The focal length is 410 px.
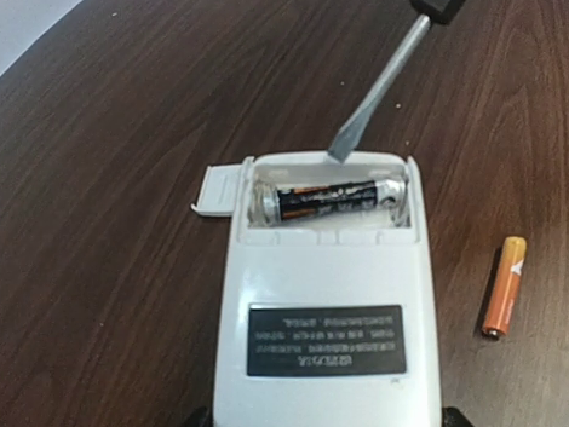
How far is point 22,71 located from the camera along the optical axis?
438 millimetres

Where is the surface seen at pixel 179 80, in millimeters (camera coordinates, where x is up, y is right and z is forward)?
(103, -82, 299)

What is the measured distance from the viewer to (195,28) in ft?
1.14

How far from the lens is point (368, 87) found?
0.24 metres

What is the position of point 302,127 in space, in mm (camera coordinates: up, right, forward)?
(50, 10, 234)

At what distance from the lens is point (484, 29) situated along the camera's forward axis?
0.25 meters

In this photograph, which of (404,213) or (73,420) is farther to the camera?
(73,420)

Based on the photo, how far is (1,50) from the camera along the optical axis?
1.522 feet

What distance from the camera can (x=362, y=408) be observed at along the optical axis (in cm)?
8.1

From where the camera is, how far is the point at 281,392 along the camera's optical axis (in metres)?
0.09

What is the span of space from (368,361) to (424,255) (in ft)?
0.10

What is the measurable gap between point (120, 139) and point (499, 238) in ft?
0.82

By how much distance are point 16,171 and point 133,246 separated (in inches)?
7.03

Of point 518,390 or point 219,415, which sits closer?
point 219,415

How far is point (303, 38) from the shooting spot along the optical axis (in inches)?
11.42

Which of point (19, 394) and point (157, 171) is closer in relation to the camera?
point (19, 394)

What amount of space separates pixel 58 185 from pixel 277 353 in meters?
0.25
